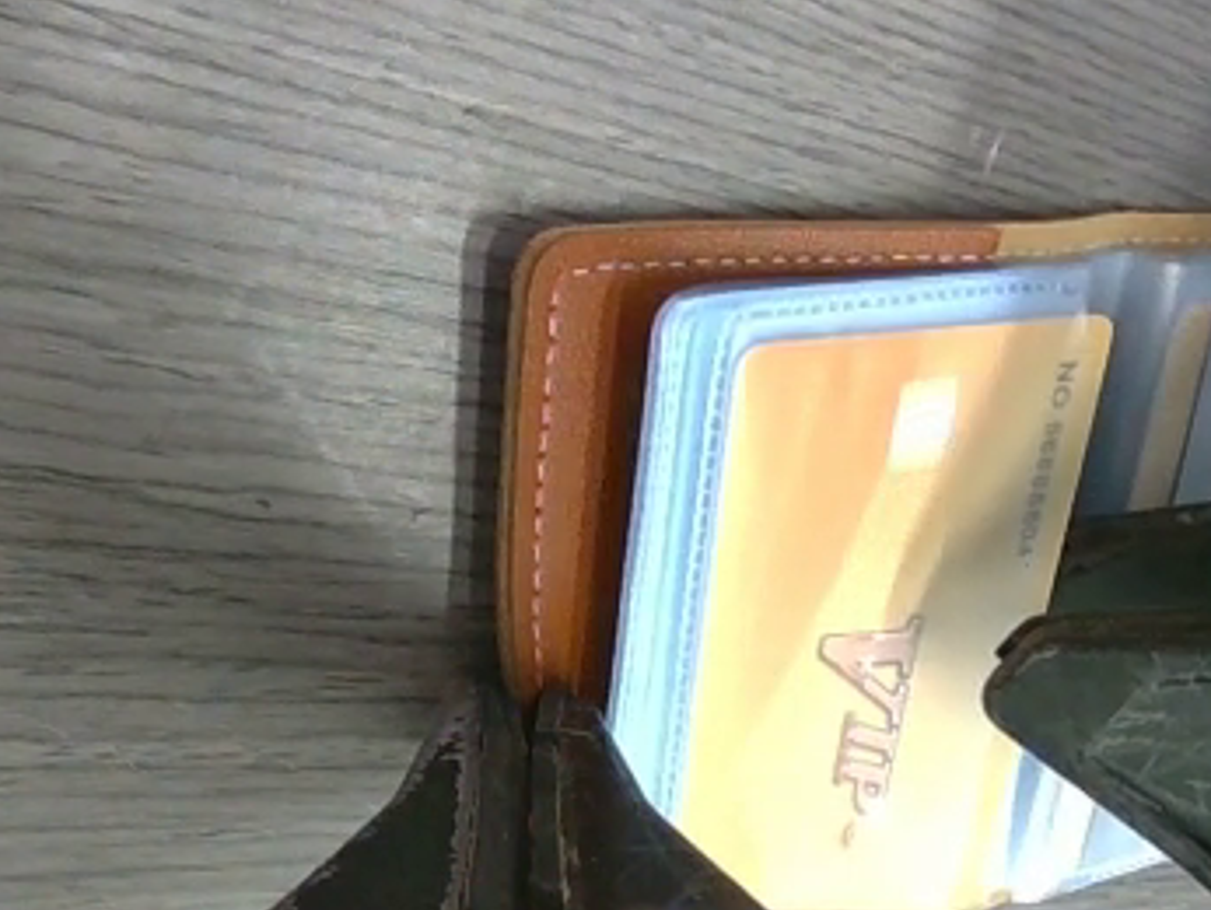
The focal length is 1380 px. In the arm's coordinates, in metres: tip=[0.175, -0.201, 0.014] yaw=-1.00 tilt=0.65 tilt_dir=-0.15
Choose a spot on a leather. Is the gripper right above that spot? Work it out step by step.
Leather: pixel (593, 288)
Where the gripper would land: (502, 705)
Offset right in the picture: about 0.006 m
Offset up in the picture: about 0.047 m
Picture right, in the arm's axes = (cos(yaw), sin(yaw)) = (cos(-1.00), sin(-1.00)) = (0.540, -0.841)
Picture up, in the arm's axes = (-sin(yaw), cos(yaw)) = (0.841, 0.540)
Move = offset right * picture right + offset up * picture up = 0.006 * (0.540, -0.841) + 0.047 * (0.841, 0.540) = (0.043, 0.020) m
Goal = tip + move = (0.175, -0.201) + (0.043, 0.020) = (0.218, -0.181) m
Distance to move = sqrt(0.043^2 + 0.020^2) = 0.047 m
Lined up (within 0.02 m)? 0.047 >= 0.02, so no
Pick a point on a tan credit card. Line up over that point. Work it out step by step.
Tan credit card: pixel (904, 463)
Where the gripper would land: (502, 705)
Offset right in the picture: about 0.042 m
Offset up in the picture: about 0.025 m
Picture right, in the arm's axes = (cos(yaw), sin(yaw)) = (cos(-1.00), sin(-1.00)) = (0.540, -0.841)
Picture up, in the arm's axes = (-sin(yaw), cos(yaw)) = (0.841, 0.540)
Move = offset right * picture right + offset up * picture up = 0.042 * (0.540, -0.841) + 0.025 * (0.841, 0.540) = (0.044, -0.022) m
Goal = tip + move = (0.175, -0.201) + (0.044, -0.022) = (0.219, -0.223) m
Distance to move = sqrt(0.044^2 + (-0.022)^2) = 0.049 m
Already lined up (within 0.02 m)? 0.049 >= 0.02, so no
